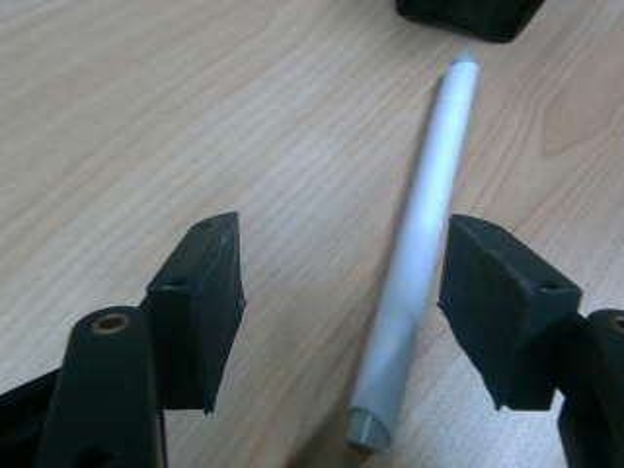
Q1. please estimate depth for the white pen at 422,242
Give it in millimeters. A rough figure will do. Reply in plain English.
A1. About 131 millimetres from the camera.

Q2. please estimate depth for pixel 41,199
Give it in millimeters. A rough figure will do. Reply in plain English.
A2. About 140 millimetres from the camera.

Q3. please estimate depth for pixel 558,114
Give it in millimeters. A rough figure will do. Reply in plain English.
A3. About 169 millimetres from the camera.

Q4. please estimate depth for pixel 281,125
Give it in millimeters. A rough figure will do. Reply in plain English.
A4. About 160 millimetres from the camera.

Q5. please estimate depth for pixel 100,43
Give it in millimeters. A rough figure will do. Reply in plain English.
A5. About 178 millimetres from the camera.

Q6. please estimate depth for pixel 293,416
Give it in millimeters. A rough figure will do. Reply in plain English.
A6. About 112 millimetres from the camera.

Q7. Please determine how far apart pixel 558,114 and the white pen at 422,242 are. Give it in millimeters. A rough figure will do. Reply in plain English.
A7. That's roughly 90 millimetres.

